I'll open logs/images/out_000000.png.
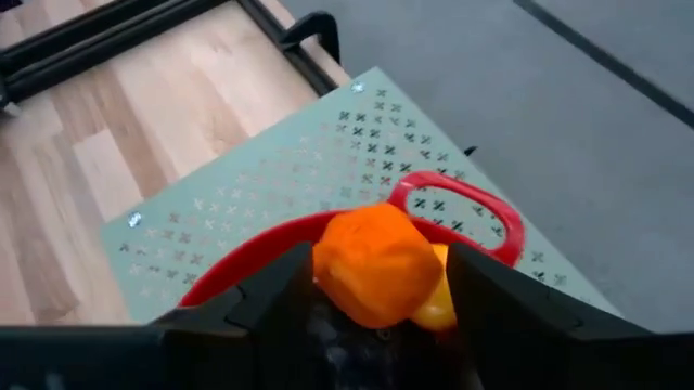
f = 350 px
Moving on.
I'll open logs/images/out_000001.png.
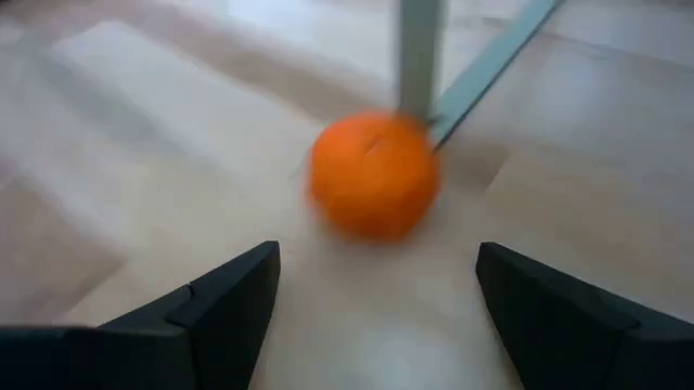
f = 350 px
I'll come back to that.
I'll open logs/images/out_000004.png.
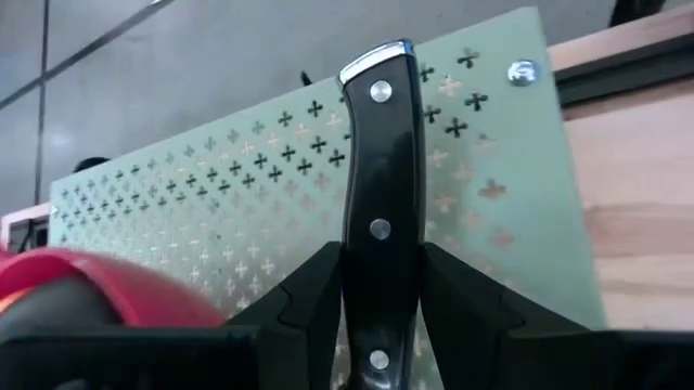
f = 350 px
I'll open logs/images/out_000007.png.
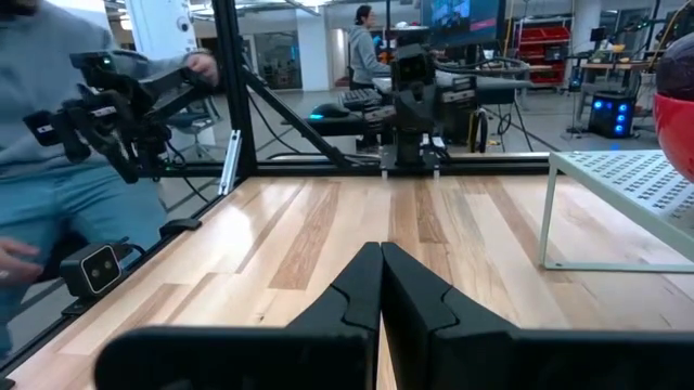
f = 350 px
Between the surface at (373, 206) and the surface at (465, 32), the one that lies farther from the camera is the surface at (465, 32).
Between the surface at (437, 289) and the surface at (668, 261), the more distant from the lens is the surface at (668, 261).
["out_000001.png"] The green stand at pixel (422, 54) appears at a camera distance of 109 mm.
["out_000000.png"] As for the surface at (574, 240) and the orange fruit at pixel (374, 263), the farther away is the surface at (574, 240).
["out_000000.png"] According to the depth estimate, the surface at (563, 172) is 1285 mm from the camera.
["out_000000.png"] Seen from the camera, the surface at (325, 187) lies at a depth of 221 mm.
